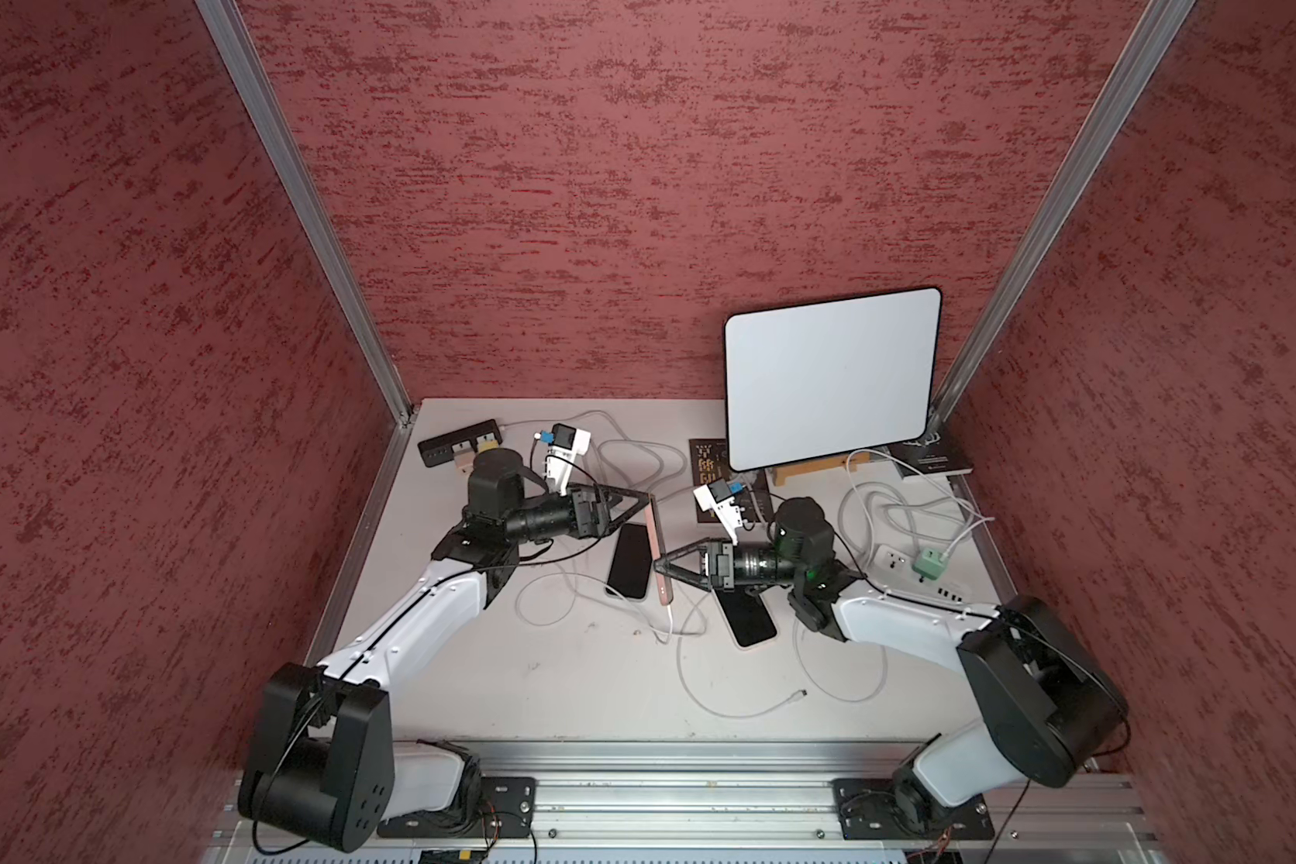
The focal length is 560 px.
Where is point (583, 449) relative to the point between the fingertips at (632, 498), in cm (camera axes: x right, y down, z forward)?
-6.4, -6.8, -4.4
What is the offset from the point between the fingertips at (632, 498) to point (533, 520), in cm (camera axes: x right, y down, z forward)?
-12.0, 2.1, -8.3
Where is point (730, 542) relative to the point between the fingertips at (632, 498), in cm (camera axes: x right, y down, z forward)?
12.5, 5.0, -6.8
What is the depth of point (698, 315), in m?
1.089
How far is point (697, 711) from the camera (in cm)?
84.3
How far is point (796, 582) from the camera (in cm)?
68.6
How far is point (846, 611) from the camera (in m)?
0.633
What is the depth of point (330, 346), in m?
0.997
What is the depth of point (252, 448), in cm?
79.7
